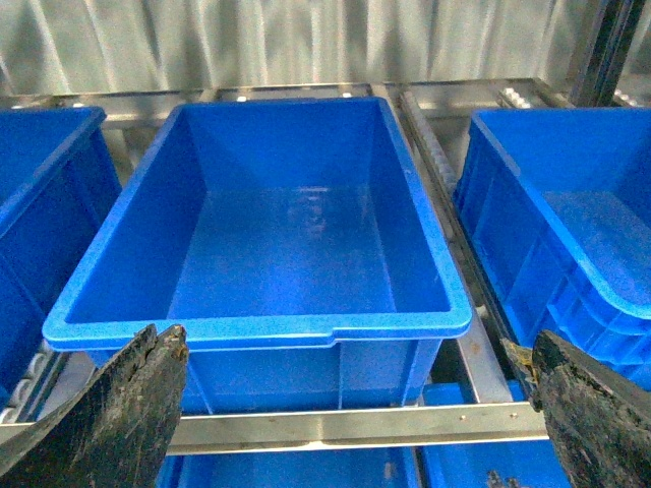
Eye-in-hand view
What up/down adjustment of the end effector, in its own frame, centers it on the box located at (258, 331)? down by 14.3 centimeters
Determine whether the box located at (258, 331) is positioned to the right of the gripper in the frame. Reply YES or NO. NO
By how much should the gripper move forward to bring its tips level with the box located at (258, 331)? ~16.3 centimeters
